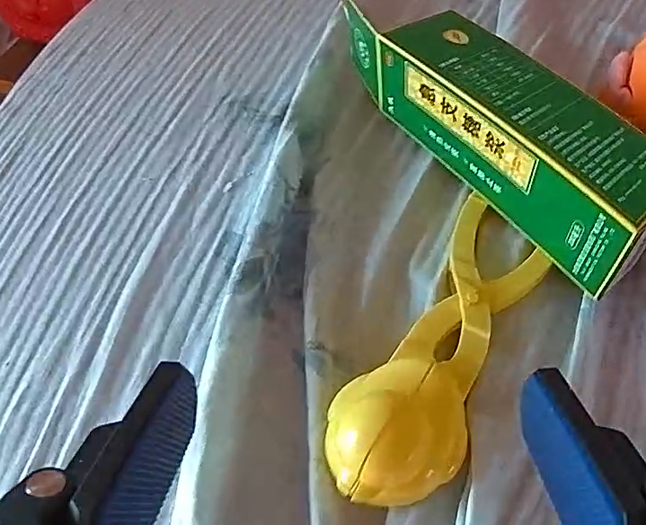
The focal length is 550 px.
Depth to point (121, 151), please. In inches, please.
12.2 in
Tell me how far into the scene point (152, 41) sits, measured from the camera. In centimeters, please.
36.5 cm
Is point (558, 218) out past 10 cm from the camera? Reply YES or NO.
YES
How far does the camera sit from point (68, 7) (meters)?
0.562 m
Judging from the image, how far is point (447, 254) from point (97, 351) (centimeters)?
16.9 cm
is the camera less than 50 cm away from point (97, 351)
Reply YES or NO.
YES
